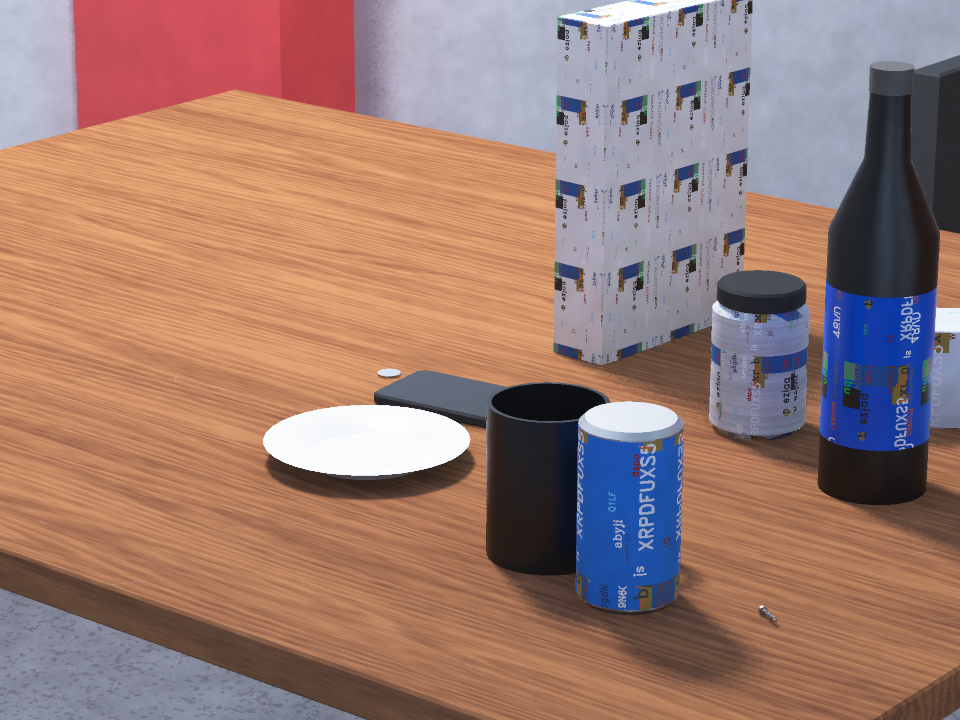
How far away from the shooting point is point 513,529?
75.44 inches

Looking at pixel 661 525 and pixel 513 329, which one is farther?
pixel 513 329

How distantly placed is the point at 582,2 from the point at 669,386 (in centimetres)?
277.3

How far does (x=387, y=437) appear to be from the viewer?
2156mm

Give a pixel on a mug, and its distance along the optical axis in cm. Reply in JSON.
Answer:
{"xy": [534, 475], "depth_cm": 189.8}

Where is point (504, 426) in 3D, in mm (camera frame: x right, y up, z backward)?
(16, -43, -1899)

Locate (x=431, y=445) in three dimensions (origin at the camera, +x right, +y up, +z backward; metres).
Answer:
(-0.035, -0.062, -2.132)

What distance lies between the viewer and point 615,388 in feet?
7.464

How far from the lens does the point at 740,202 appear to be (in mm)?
2417

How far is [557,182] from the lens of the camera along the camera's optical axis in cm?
231.2

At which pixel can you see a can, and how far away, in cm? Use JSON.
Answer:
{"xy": [629, 507], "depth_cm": 183.1}

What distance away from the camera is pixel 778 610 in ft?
6.122

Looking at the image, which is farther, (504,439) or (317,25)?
(317,25)

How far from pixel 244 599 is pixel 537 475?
203mm

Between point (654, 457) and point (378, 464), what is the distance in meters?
0.332

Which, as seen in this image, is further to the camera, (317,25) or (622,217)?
(317,25)

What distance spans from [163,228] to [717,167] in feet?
1.888

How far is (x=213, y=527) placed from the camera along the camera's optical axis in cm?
199.7

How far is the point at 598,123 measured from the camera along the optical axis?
2269 mm
